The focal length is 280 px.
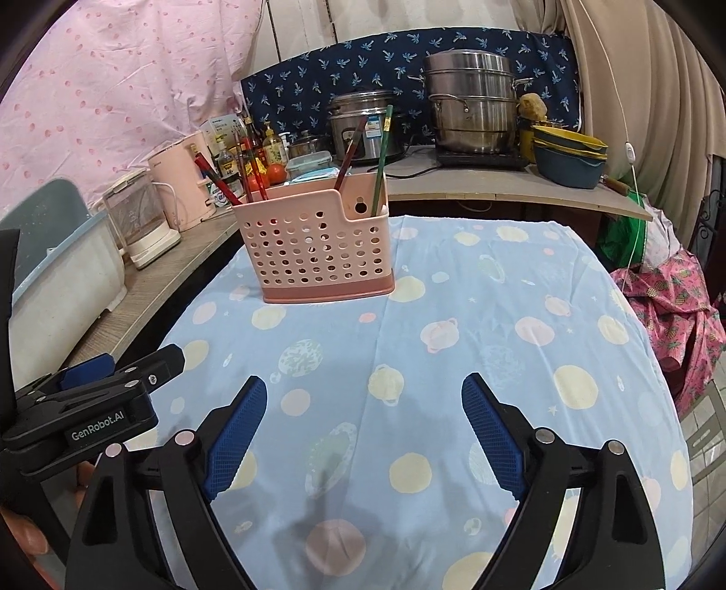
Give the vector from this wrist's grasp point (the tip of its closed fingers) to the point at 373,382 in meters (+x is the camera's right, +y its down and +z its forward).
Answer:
(0.007, 0.037, 0.133)

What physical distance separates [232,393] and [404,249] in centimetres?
32.4

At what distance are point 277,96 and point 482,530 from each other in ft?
4.743

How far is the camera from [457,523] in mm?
152

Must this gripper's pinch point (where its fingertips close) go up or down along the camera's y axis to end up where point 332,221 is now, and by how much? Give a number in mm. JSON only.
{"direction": "up", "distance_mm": 129}

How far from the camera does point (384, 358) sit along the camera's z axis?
0.282 meters

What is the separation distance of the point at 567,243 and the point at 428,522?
48.5cm

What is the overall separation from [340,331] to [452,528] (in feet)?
0.776

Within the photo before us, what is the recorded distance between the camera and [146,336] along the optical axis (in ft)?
1.209

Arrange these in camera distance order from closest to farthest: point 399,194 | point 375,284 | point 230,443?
1. point 230,443
2. point 375,284
3. point 399,194

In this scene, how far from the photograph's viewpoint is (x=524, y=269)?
0.362 metres

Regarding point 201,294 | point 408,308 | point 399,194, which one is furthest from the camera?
point 399,194

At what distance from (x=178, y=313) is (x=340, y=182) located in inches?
14.73

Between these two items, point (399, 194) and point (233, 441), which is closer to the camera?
point (233, 441)

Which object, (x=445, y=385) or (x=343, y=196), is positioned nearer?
(x=445, y=385)

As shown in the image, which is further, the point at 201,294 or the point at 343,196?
the point at 201,294

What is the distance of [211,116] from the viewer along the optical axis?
0.862 m

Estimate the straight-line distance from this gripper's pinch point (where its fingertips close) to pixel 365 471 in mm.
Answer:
118

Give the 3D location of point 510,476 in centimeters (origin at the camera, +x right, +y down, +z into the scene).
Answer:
(4.0, 4.7, 5.9)

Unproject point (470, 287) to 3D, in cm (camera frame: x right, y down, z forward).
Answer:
(13.6, -2.2, 34.5)

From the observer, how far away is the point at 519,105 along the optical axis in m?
0.637

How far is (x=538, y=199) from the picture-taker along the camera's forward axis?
0.518 meters

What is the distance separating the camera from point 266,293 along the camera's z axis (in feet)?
1.239

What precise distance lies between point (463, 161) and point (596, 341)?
0.636 metres

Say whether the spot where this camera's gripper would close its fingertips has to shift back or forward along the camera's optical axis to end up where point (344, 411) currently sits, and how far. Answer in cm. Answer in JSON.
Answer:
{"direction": "forward", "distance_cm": 11.4}

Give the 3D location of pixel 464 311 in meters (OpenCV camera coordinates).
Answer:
(0.117, 0.008, 0.315)

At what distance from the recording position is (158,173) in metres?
0.521
